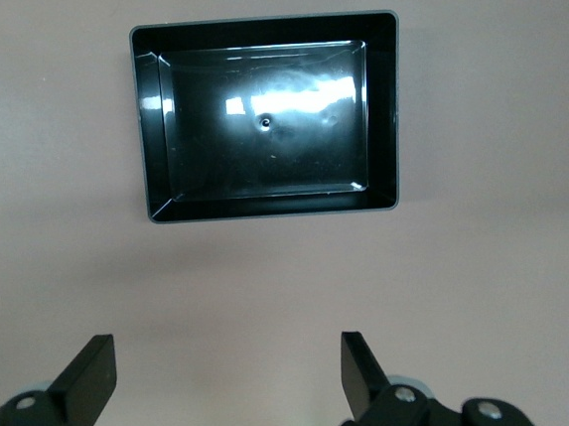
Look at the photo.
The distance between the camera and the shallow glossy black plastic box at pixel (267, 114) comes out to 0.559 m.
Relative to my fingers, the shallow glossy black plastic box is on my right.
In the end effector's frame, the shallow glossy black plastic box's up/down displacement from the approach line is 0.137 m up.
